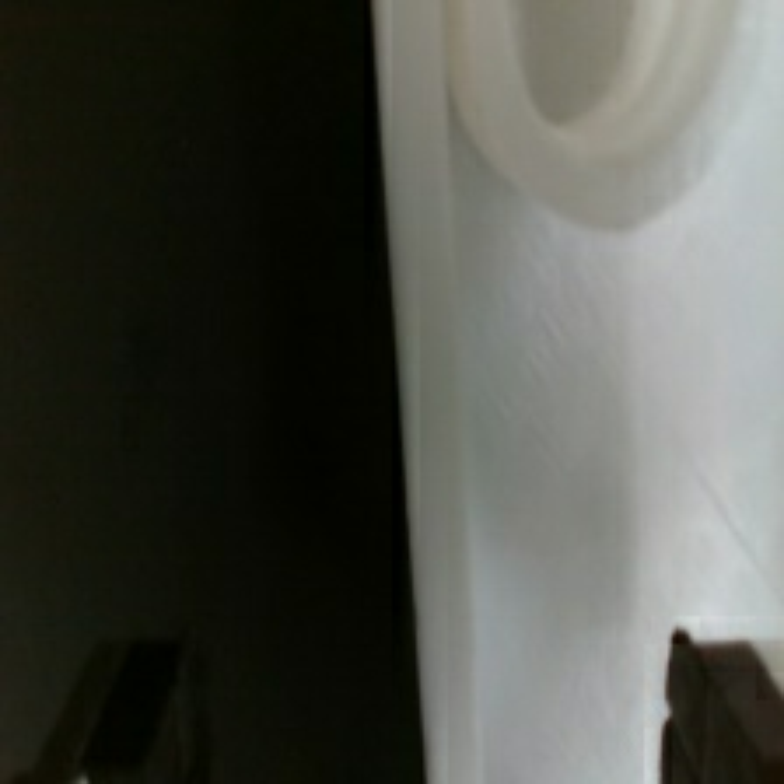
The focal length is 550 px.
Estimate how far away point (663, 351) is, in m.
0.091
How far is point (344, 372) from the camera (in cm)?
7.8
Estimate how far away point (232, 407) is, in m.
0.090
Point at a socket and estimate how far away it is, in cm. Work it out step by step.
Location: (579, 89)
Endpoints: (460, 115), (736, 115)
Size in pixels = 736 - 460 = 276 px
True size ~ 4.4 cm
Depth = focal length * true size / size in pixels = 550 * 4.4 / 276 = 8.8 cm
